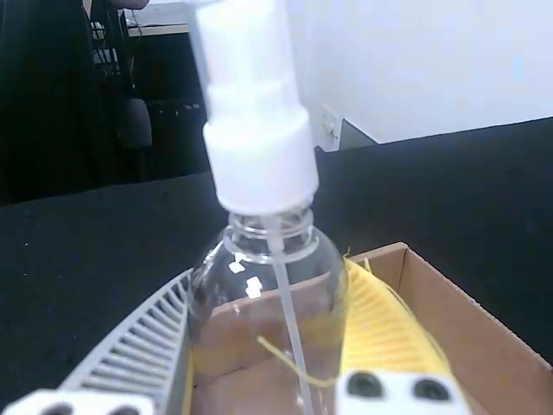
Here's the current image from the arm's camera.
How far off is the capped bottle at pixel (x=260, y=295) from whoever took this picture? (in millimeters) 93 mm
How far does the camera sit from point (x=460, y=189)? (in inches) 15.7 in
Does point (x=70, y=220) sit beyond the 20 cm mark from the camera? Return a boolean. true
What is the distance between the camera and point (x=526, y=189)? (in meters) 0.398 m
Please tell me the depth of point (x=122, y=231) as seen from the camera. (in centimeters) 34.5 cm
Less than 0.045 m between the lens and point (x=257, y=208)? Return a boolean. false
